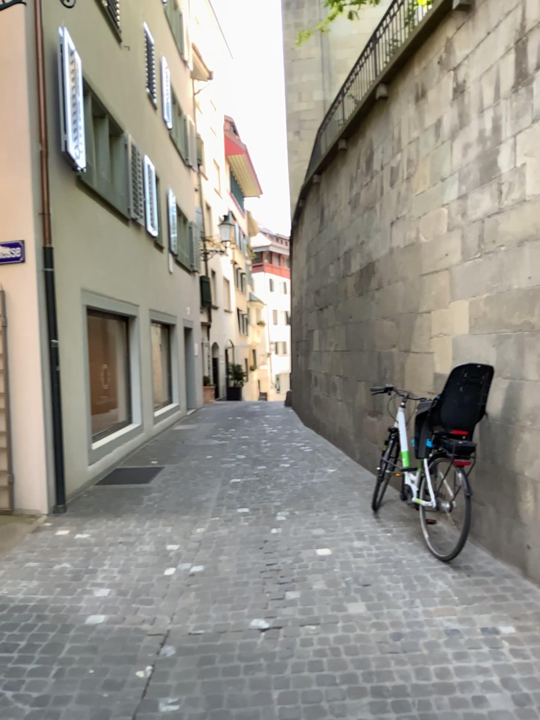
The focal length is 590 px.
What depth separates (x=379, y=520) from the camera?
15.8ft

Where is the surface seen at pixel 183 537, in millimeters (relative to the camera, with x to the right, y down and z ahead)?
(-703, 1427, 4695)

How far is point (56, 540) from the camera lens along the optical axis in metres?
4.60

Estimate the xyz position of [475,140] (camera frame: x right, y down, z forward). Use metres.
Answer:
(1.46, -1.55, 4.22)

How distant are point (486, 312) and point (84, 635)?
318 centimetres

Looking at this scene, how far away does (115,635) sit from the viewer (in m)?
3.20

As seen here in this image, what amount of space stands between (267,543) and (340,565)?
72 centimetres

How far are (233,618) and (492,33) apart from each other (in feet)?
13.5

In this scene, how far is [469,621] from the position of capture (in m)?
3.10

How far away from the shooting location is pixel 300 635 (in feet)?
10.1

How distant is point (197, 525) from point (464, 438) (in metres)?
2.33

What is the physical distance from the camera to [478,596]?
3361mm

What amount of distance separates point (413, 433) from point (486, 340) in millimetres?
955

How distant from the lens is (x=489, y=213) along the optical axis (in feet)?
13.1

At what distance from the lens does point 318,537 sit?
14.8 feet

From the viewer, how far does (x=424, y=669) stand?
271cm

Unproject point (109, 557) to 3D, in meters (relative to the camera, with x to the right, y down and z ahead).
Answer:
(-1.17, 1.45, 4.28)

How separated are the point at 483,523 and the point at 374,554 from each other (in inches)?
31.2
